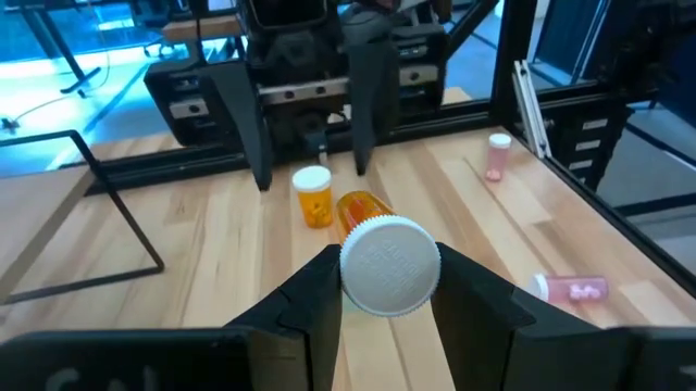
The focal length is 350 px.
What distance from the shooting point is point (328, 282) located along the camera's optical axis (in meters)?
0.08

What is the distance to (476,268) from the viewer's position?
0.280ft

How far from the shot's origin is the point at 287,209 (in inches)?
18.72

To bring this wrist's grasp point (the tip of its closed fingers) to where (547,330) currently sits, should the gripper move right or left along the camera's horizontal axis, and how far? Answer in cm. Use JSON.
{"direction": "right", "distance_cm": 2.2}

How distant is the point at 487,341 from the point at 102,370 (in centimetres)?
6.1

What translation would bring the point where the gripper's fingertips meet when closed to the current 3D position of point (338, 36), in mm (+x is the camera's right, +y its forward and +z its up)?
(-18, 105, 118)

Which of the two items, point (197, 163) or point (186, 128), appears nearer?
point (186, 128)

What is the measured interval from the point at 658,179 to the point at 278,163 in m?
2.04

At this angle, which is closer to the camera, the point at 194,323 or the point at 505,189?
the point at 194,323

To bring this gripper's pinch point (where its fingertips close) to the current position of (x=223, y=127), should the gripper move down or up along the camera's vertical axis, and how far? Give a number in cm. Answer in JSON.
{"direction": "up", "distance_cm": 6.2}

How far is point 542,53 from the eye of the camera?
302.1 centimetres

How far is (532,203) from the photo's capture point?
1.447 feet

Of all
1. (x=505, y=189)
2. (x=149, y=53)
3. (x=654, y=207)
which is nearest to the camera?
(x=505, y=189)

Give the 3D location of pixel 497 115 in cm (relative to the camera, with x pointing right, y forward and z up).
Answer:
(24.6, 59.1, 14.0)

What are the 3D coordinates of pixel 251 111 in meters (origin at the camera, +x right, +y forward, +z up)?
(-0.054, 0.191, 0.048)

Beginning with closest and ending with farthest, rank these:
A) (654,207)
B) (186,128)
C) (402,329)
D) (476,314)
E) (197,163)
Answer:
1. (476,314)
2. (186,128)
3. (402,329)
4. (197,163)
5. (654,207)

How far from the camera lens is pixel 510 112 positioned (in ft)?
1.90

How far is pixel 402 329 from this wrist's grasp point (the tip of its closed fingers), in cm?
24.0

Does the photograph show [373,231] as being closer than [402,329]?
Yes

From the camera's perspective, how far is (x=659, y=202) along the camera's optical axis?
5.283ft

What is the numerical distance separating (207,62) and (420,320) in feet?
0.90

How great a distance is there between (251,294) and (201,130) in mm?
199

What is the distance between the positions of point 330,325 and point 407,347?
0.26 metres

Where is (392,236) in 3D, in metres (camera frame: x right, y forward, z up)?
(0.010, 0.090, -0.010)

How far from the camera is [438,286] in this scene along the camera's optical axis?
0.09 m

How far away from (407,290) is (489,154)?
42.8 cm

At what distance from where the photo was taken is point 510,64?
538 mm
